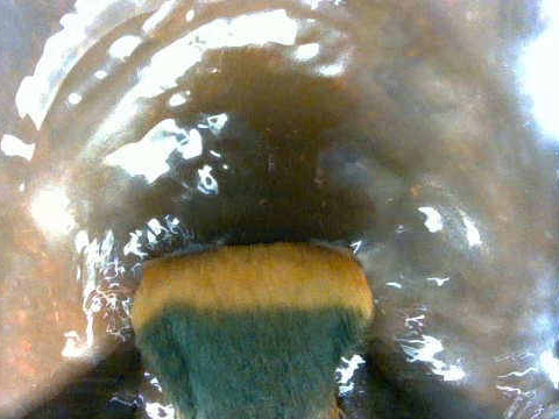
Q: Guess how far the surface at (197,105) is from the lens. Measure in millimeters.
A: 88
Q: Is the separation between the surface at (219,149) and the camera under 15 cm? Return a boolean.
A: True
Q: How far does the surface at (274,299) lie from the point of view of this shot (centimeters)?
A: 8
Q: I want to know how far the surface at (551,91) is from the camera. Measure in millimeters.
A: 91
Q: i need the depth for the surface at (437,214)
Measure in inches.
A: 4
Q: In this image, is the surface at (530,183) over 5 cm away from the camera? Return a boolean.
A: True
